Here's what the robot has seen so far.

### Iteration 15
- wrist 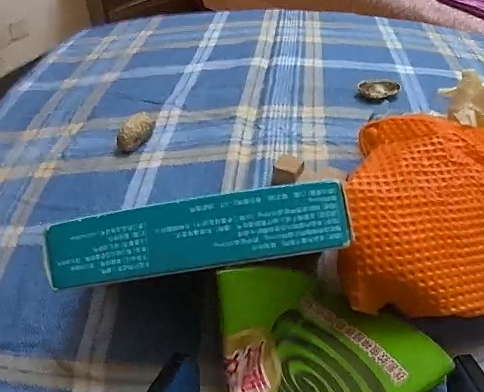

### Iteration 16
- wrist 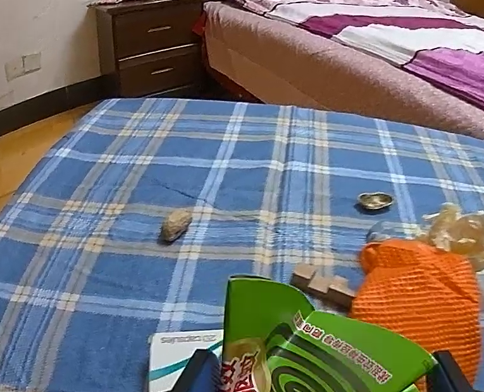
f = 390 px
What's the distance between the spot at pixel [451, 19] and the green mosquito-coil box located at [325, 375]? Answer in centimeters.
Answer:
206.3 centimeters.
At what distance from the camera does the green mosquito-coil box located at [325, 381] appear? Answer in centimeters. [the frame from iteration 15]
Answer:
10.2 centimeters.
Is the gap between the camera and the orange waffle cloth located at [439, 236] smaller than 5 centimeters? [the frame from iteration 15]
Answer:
No.
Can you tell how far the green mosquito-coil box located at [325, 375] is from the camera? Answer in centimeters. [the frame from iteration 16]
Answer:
10.7 centimeters.
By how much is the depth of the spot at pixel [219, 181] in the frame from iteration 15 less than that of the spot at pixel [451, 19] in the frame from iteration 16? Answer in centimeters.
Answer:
144.7 centimeters.
